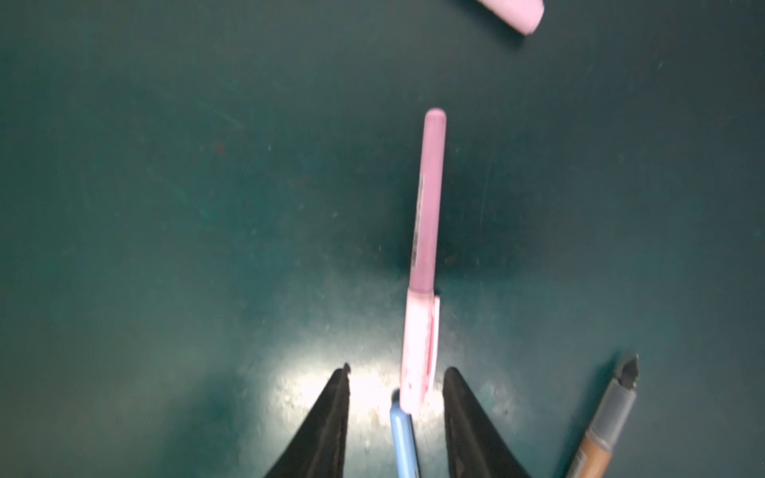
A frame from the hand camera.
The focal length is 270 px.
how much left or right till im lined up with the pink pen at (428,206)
right: 1.7 centimetres

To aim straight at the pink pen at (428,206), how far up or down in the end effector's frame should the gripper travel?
up: 4.0 centimetres

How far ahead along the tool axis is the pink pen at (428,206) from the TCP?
around 5.7 centimetres

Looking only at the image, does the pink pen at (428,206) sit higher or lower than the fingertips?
higher

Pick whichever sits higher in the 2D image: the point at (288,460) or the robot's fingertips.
the robot's fingertips

